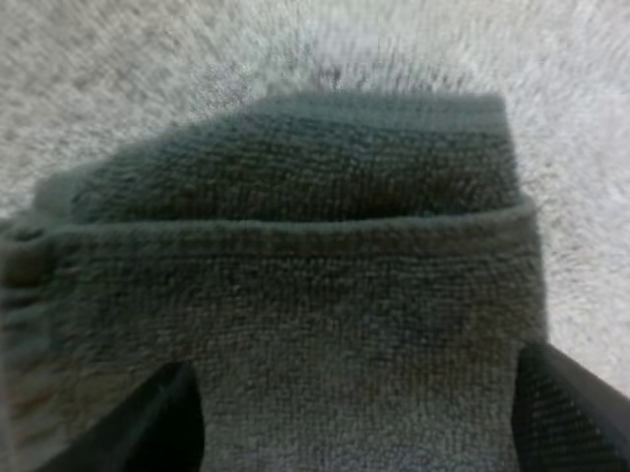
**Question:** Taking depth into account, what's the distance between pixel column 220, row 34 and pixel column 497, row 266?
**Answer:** 8.6 cm

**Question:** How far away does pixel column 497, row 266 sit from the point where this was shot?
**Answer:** 12.0 cm

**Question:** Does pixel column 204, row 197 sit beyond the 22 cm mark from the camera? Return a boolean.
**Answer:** false

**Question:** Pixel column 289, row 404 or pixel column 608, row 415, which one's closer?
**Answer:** pixel column 608, row 415

